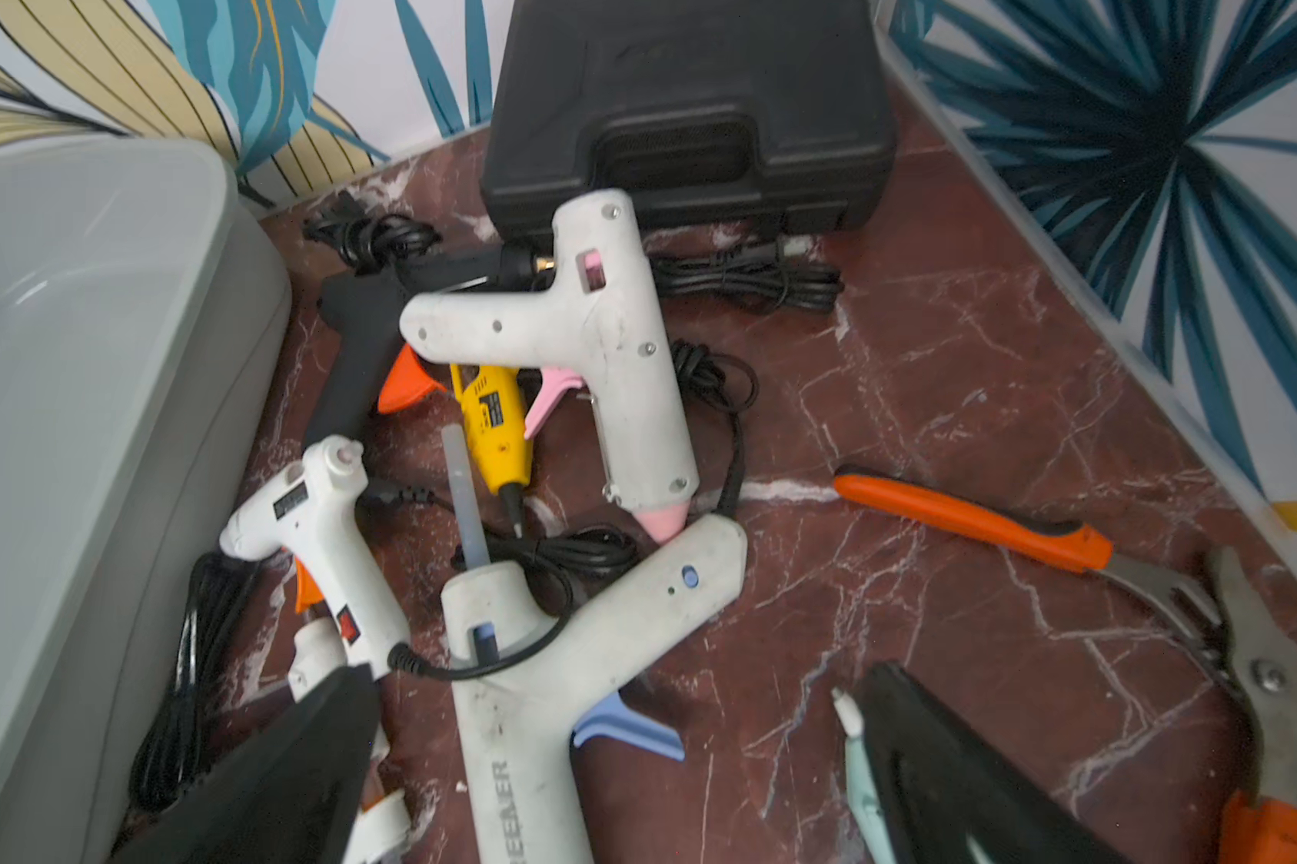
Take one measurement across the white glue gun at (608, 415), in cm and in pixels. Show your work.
Physical size ~ 13.3 cm
Edge pixels: (532, 293), (680, 529)
Apparent size = sqrt((680 - 532)**2 + (529 - 293)**2) = 279 px
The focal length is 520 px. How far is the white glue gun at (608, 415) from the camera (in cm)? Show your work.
Depth = focal length * physical size / apparent size = 520 * 13.3 / 279 = 24.8 cm
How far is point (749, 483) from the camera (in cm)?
27.7
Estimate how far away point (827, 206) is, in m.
0.292
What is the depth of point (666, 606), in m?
0.237
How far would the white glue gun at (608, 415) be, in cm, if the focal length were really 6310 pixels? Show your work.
Depth = focal length * physical size / apparent size = 6310 * 13.3 / 279 = 300.8 cm
